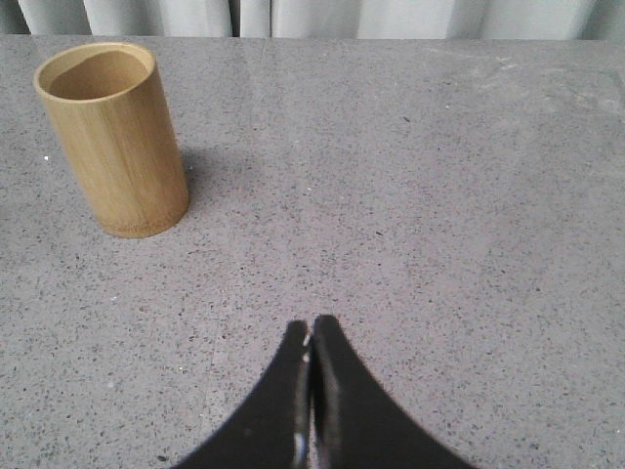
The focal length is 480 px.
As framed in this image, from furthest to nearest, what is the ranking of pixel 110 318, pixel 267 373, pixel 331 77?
pixel 331 77
pixel 110 318
pixel 267 373

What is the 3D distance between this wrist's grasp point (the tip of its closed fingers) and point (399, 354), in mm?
222

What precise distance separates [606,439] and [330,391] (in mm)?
285

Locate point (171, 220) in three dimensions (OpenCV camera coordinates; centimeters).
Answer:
(-11.3, -0.2, 39.5)

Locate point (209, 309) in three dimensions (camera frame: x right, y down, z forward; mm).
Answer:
(-72, 62, 346)

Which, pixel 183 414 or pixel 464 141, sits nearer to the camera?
pixel 183 414

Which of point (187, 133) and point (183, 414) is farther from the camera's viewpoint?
point (187, 133)

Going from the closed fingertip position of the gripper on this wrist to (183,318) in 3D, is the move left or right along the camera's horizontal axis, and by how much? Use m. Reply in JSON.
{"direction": "left", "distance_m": 0.092}

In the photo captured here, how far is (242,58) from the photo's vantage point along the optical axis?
0.61 metres

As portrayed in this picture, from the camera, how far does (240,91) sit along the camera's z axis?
21.85 inches

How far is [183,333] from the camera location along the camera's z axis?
1.090 feet

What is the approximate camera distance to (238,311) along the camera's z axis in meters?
0.35

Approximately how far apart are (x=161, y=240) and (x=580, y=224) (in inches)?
13.79

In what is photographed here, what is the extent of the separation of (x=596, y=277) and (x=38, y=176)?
0.48 meters

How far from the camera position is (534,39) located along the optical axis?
2.202 feet

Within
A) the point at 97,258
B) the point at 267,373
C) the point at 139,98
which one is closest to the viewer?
the point at 267,373

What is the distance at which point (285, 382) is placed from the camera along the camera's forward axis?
0.274ft

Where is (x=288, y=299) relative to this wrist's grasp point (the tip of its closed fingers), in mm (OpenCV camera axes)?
(-18, 24, 237)

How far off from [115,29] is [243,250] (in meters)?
0.44

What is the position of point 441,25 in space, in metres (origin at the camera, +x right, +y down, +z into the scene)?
(0.176, -0.261, 0.642)

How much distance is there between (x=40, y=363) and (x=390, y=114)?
1.301 ft

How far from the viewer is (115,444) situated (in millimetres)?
281

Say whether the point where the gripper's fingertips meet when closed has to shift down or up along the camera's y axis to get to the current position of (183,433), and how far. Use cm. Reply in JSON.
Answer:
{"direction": "down", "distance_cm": 9.2}

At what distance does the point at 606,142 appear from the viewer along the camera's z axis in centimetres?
49.3

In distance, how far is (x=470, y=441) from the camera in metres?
0.28

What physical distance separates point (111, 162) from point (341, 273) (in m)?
0.18

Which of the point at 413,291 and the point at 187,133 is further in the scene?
the point at 187,133
